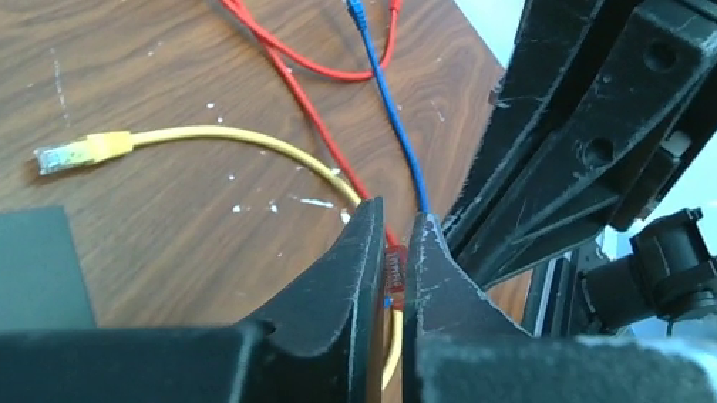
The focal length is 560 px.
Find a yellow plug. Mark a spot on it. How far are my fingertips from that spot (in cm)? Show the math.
Where the fingertips would meet: at (401, 218), depth ≈ 14.8 cm
Yellow plug: at (91, 150), depth ≈ 25.6 cm
Ahead = object depth - fingertip depth = 25.6 - 14.8 = 10.8 cm
Right of the fingertips ≈ -15.0 cm
Down from the fingertips ≈ -1.4 cm
Straight-line distance = √(ahead² + right² + down²) = √(10.8² + (-15.0)² + (-1.4)²) = 18.5 cm
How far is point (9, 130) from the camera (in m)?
0.243
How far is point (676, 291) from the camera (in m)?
0.487
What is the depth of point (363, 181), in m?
0.410
